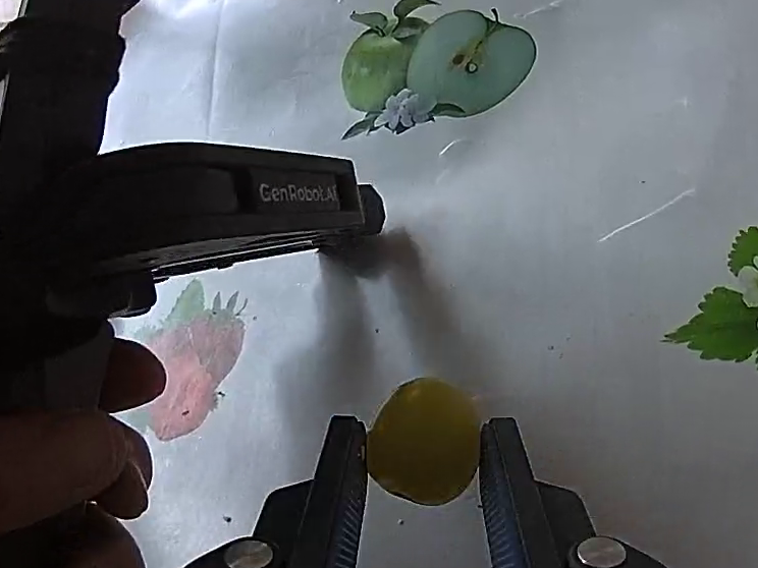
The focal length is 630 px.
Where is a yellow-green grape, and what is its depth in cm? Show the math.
Pixel: (427, 430)
Opposite edges: (400, 495), (454, 387)
Span in pixels = √((454 - 400)² + (495 - 387)²) = 121 px
Actual span ≈ 2.5 cm
Distance = focal length · actual span / span in pixels = 630 · 2.5 / 121 = 13.0 cm
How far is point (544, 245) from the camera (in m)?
0.204
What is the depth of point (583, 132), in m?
0.220
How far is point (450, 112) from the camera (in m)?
0.254
